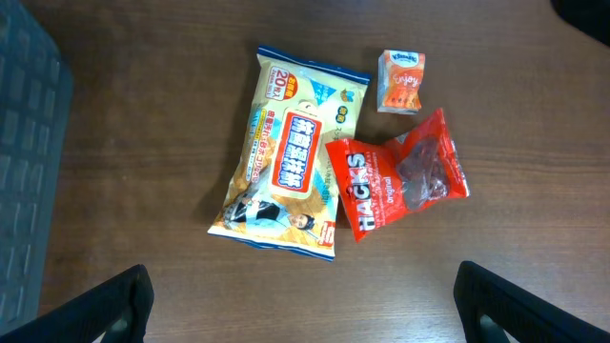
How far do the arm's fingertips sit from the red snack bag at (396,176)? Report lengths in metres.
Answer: 0.271 m
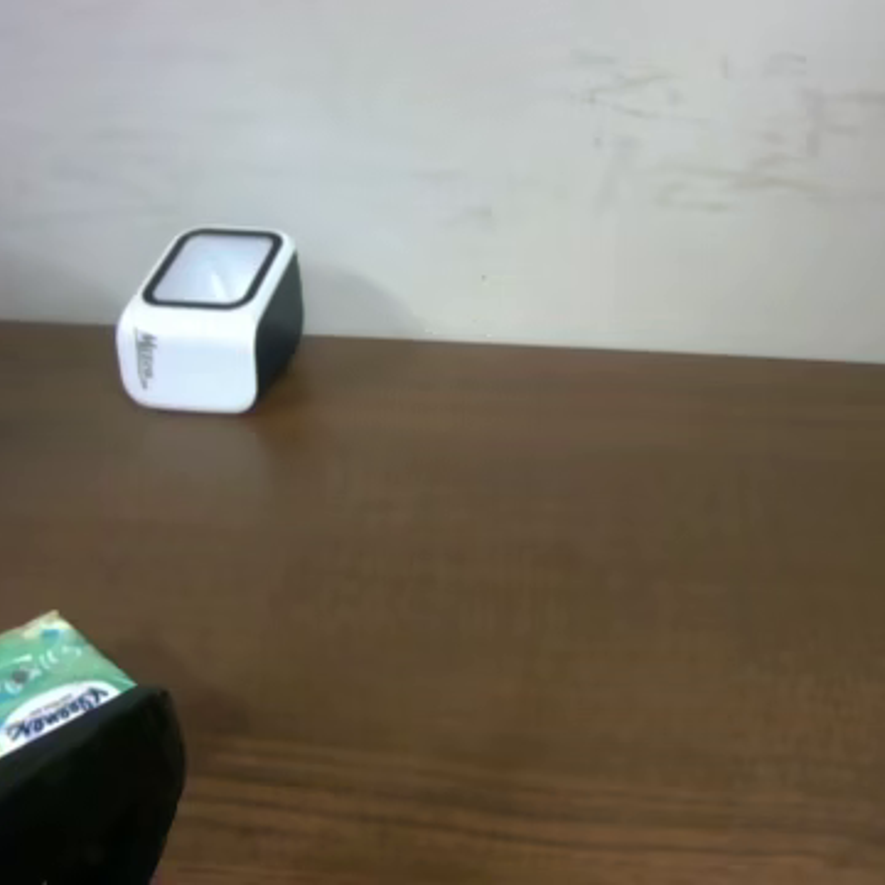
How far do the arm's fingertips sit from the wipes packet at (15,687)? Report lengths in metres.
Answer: 0.261 m
